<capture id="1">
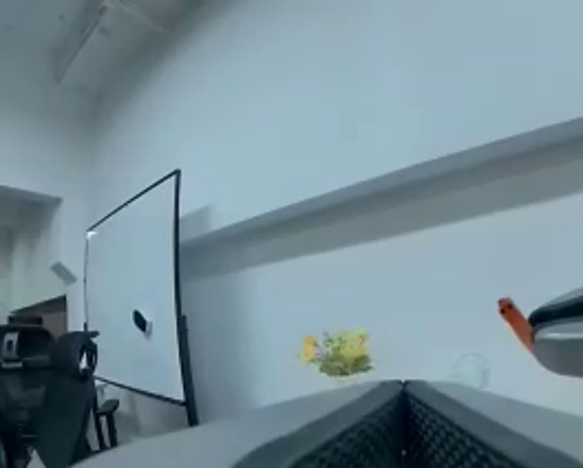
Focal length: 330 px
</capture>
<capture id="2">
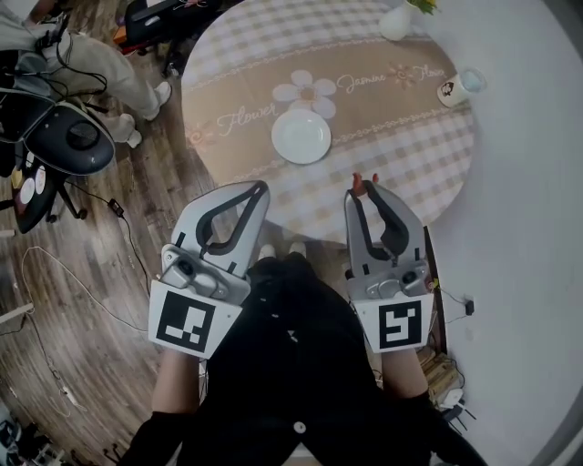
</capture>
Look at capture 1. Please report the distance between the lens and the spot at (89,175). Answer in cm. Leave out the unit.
275

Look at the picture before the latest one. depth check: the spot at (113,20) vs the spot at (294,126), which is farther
spot at (113,20)

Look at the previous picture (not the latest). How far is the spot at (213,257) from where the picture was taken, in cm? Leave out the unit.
169

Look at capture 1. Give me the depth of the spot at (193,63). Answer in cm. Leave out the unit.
181

